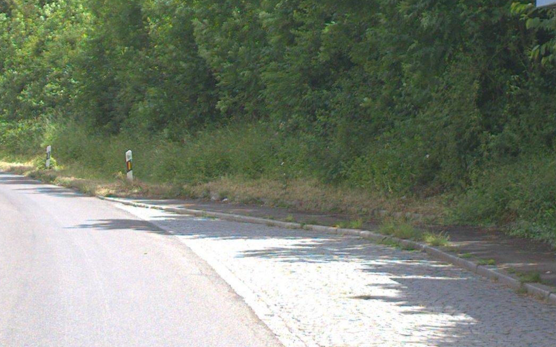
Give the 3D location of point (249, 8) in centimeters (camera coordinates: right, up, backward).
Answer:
(-70, 404, -4475)

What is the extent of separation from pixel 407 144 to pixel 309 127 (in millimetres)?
9196

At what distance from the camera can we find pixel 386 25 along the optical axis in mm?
32105

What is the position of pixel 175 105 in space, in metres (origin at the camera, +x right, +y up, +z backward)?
(-2.77, 1.84, -48.98)

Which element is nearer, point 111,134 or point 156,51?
point 156,51

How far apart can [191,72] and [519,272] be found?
31481 millimetres

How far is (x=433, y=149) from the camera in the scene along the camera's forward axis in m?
32.1

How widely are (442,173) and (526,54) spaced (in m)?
2.67

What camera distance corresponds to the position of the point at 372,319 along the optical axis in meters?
14.7

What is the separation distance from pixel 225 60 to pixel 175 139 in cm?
835

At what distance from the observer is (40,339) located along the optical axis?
526 inches

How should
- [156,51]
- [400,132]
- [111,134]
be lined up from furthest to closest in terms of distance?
1. [111,134]
2. [156,51]
3. [400,132]

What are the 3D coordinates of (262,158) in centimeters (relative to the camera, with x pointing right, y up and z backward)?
(-34, 33, -4030)

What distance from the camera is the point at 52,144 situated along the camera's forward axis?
7421 cm

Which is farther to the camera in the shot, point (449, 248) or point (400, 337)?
point (449, 248)

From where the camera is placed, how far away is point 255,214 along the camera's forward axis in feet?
102

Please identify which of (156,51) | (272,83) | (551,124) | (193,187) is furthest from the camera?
(156,51)

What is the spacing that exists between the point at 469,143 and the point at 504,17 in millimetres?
2039

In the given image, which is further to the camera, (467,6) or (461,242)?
(467,6)

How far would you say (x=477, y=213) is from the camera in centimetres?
2729

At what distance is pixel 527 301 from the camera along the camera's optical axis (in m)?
16.6

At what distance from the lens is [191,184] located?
40.2 meters

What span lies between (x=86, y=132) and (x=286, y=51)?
27.3 meters
